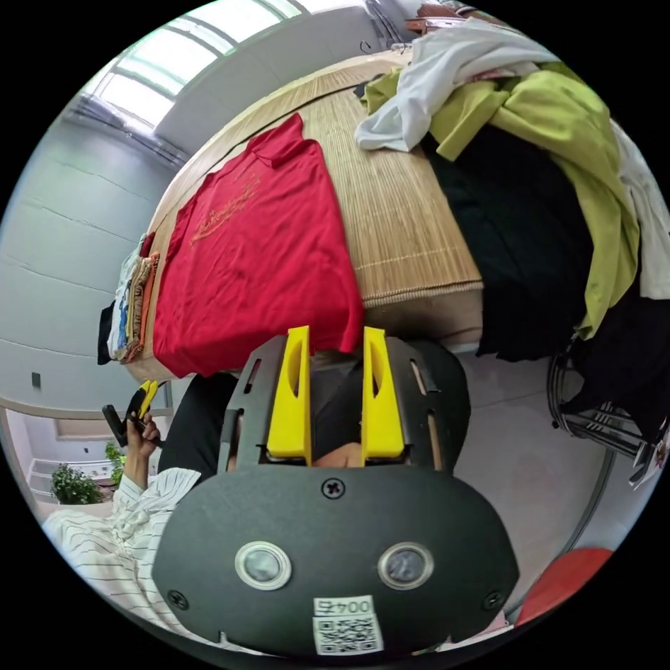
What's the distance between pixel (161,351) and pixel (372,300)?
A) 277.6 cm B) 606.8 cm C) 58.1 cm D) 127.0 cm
C) 58.1 cm
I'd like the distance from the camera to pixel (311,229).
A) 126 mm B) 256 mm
B) 256 mm
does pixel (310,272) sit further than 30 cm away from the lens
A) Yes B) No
B) No
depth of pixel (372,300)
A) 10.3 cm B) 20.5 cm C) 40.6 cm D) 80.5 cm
B) 20.5 cm
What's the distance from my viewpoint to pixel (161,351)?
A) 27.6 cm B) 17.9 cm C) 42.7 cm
C) 42.7 cm
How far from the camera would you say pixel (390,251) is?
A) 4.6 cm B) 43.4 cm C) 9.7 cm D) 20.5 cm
D) 20.5 cm
